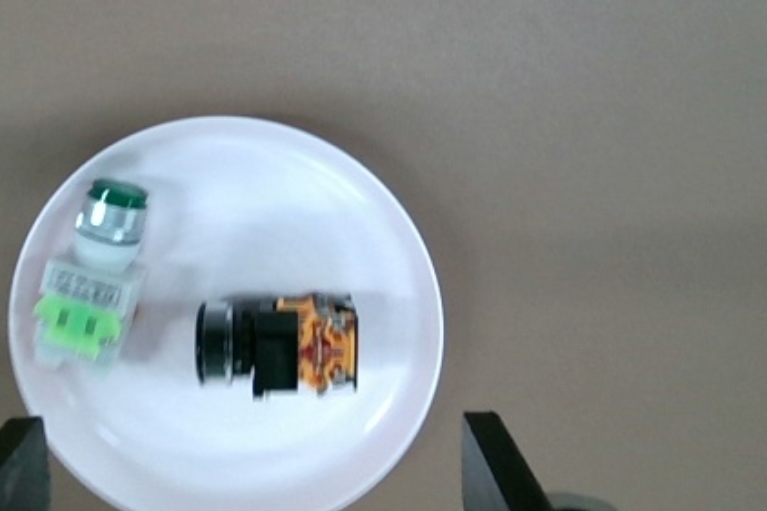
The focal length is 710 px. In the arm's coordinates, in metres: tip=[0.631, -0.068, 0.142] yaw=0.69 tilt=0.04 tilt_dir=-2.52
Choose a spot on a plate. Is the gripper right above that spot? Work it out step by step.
Plate: pixel (262, 468)
Spot straight below the gripper: (286, 266)
Offset right in the image ~ -0.011 m
Offset up in the image ~ -0.096 m
Image right, in the arm's axes = (cos(yaw), sin(yaw)) = (cos(0.69), sin(0.69)) = (0.771, 0.637)
Image up, in the arm's axes = (-sin(yaw), cos(yaw)) = (-0.637, 0.771)
Move = offset right * image right + offset up * image up = -0.011 * (0.771, 0.637) + (-0.096) * (-0.637, 0.771) = (0.053, -0.081) m
Target = tip + move = (0.631, -0.068) + (0.053, -0.081) = (0.684, -0.149) m
Length of the move = sqrt(0.053**2 + (-0.081)**2) = 0.097 m
Lined up (within 0.02 m)? 0.097 >= 0.02, so no
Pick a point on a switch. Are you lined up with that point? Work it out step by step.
Switch: pixel (280, 348)
Spot straight below the gripper: (286, 266)
Offset right in the image ~ -0.001 m
Offset up in the image ~ -0.026 m
Image right, in the arm's axes = (cos(yaw), sin(yaw)) = (cos(0.69), sin(0.69)) = (0.771, 0.637)
Image up, in the arm's axes = (-sin(yaw), cos(yaw)) = (-0.637, 0.771)
Move = offset right * image right + offset up * image up = -0.001 * (0.771, 0.637) + (-0.026) * (-0.637, 0.771) = (0.016, -0.021) m
Target = tip + move = (0.631, -0.068) + (0.016, -0.021) = (0.647, -0.089) m
Length of the move = sqrt(0.016**2 + (-0.021)**2) = 0.026 m
Lined up (within 0.02 m)? 0.026 >= 0.02, so no
